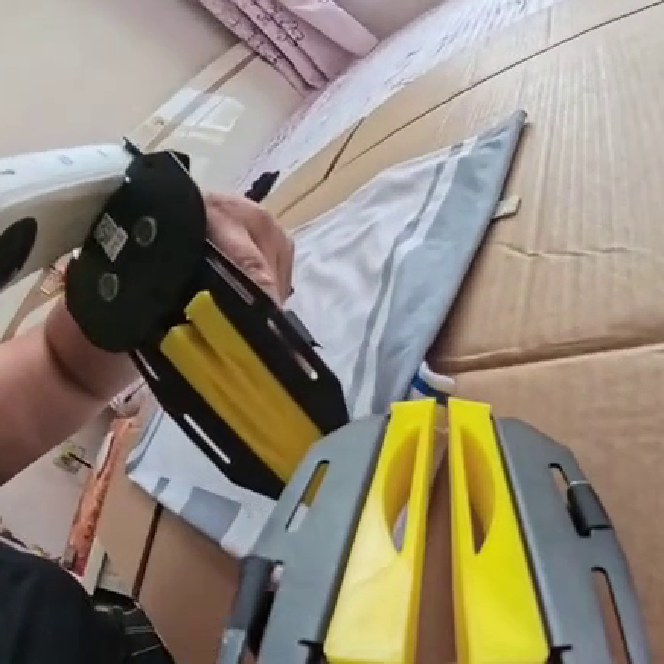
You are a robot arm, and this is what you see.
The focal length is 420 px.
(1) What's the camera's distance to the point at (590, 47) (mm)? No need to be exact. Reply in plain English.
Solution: The point at (590, 47) lies at roughly 485mm from the camera.
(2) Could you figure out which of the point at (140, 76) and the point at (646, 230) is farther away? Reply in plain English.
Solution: From the camera's viewpoint, the farther of the point at (140, 76) and the point at (646, 230) is the point at (140, 76).
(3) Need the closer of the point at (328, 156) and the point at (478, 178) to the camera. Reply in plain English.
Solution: In this photo, of the point at (328, 156) and the point at (478, 178), the one closer to the camera is the point at (478, 178).
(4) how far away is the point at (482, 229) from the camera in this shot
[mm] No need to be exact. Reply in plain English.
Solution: The point at (482, 229) sits 384mm from the camera.
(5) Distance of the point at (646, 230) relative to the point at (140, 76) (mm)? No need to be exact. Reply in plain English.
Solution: The distance of the point at (140, 76) from the point at (646, 230) is about 3442mm.
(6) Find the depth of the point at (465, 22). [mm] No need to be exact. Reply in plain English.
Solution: The range from the camera to the point at (465, 22) is 1470mm.
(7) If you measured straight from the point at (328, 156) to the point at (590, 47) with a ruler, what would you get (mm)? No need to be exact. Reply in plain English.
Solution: The 3D distance between the point at (328, 156) and the point at (590, 47) comes to 861mm.
